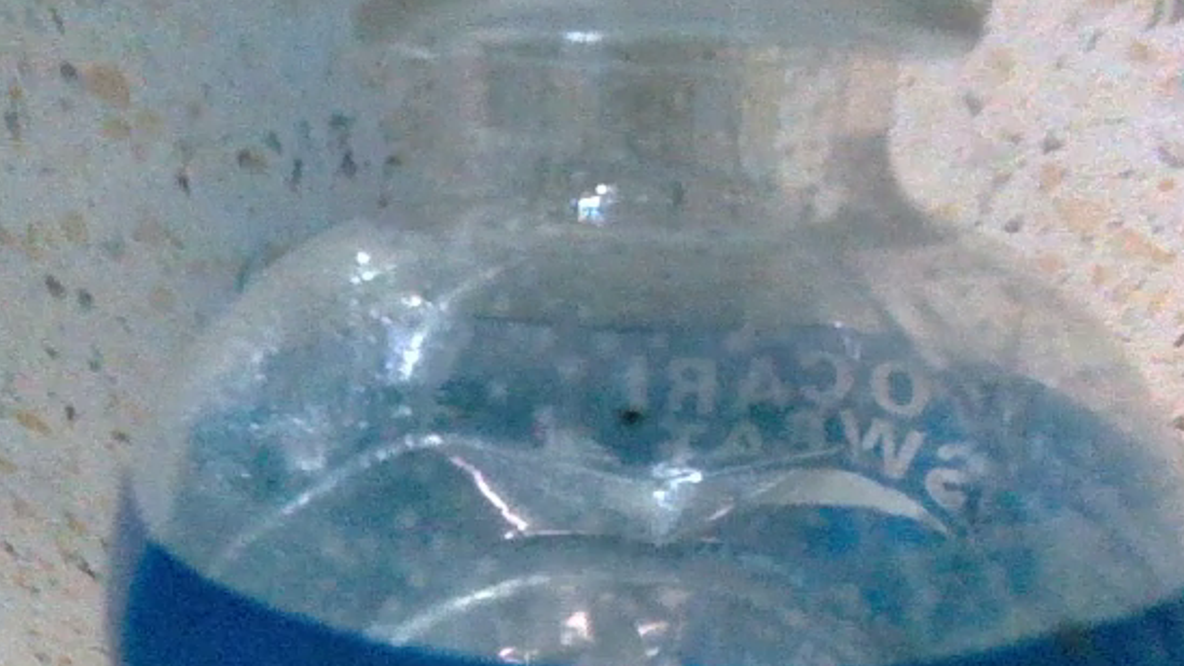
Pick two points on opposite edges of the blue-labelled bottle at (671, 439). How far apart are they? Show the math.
Physical size ≈ 10.8 cm
Opposite edges: (145, 439), (1174, 439)
Size in the image = 1174 - 145 = 1029 px
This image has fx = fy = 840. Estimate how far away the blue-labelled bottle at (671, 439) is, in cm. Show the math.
Distance from the camera = focal length · physical size / size in the image = 840 · 10.8 / 1029 = 8.8 cm
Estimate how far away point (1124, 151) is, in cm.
7.2
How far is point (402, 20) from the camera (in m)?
0.072
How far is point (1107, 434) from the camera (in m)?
0.084
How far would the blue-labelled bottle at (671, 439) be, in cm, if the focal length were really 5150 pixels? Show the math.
Distance from the camera = focal length · physical size / size in the image = 5150 · 10.8 / 1029 = 54.1 cm
